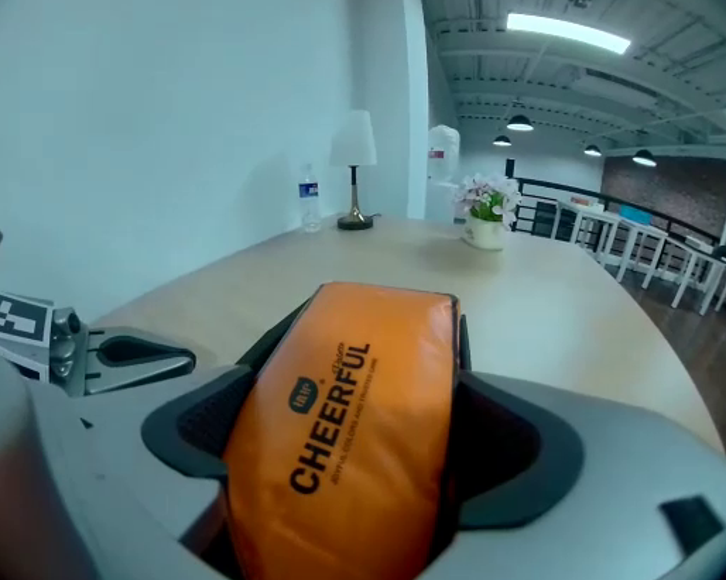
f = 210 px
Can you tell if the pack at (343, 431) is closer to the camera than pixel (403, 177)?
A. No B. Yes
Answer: B
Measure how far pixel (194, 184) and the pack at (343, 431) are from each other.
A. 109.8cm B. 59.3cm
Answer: B
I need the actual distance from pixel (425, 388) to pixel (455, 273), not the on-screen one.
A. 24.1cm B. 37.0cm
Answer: B
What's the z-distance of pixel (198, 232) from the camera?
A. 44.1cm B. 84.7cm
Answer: A
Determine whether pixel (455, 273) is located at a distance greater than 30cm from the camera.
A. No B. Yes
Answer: B
